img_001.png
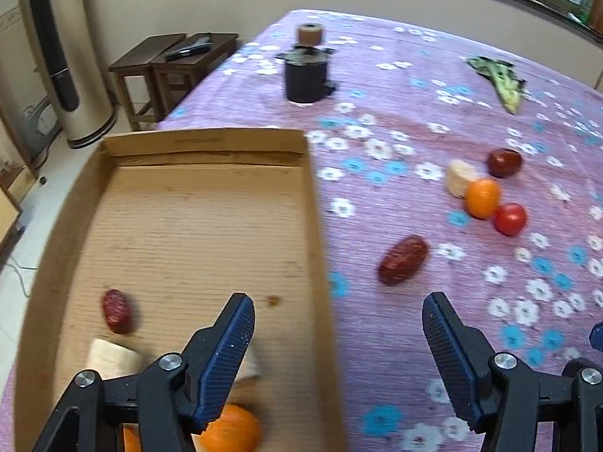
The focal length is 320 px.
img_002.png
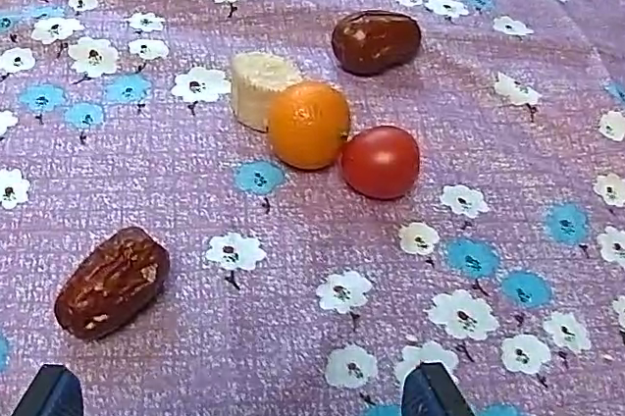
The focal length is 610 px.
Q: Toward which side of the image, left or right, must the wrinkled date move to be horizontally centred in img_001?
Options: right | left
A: left
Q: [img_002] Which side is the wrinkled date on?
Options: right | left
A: left
